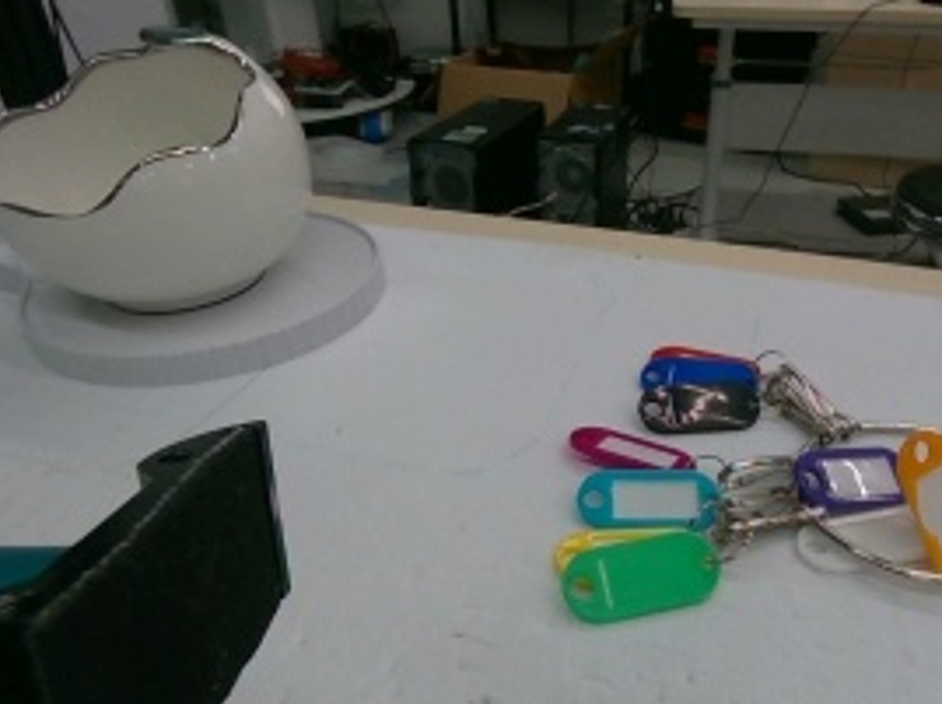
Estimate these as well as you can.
[INFO] the white egg-shaped bowl seen at [145, 176] measured width: 0.126 meters
